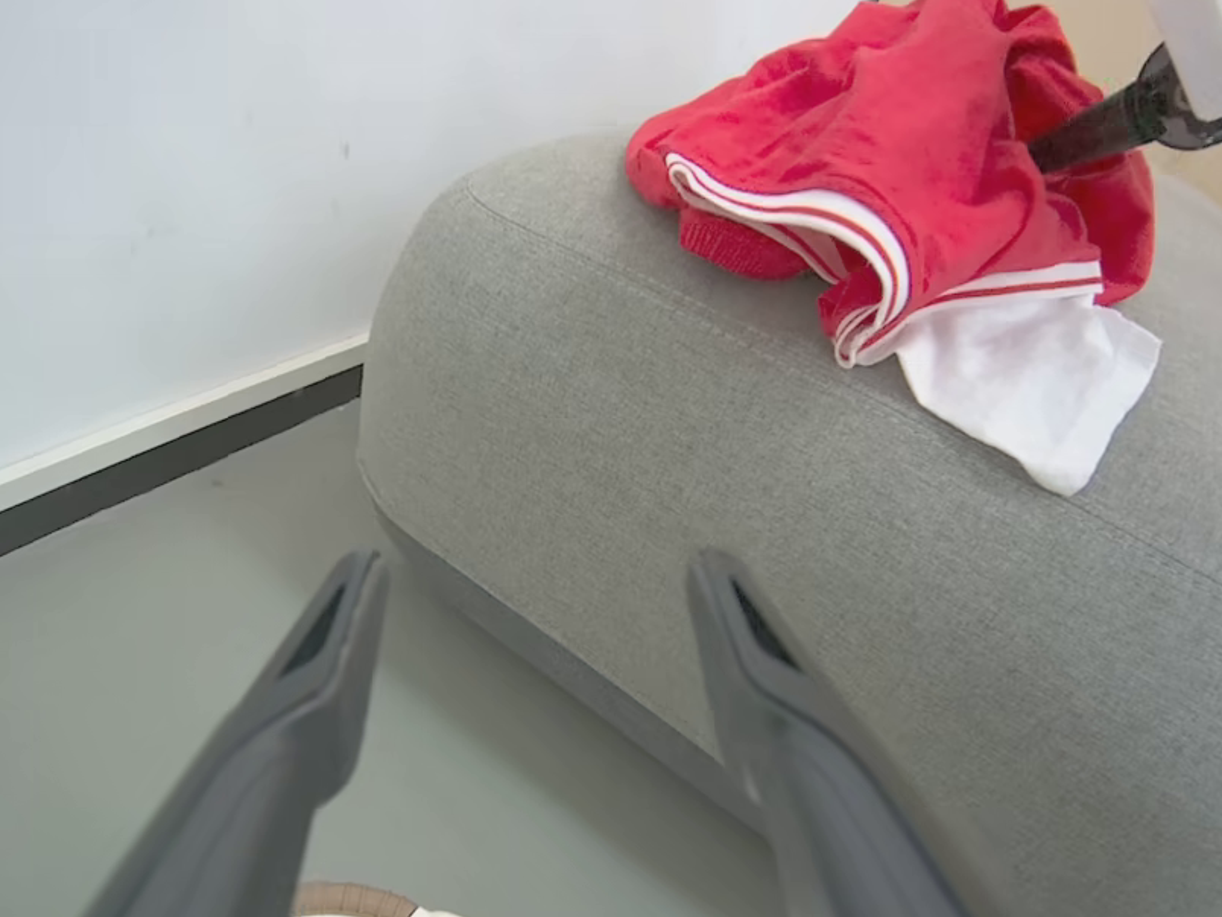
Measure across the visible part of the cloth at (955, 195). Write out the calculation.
True size ~ 23.1 cm
Opposite edges: (769, 56), (1159, 348)
Size in the image = sqrt((1159 - 769)**2 + (348 - 56)**2) = 487 px
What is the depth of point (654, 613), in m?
0.405
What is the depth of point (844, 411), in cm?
33.2
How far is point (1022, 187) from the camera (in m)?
0.309
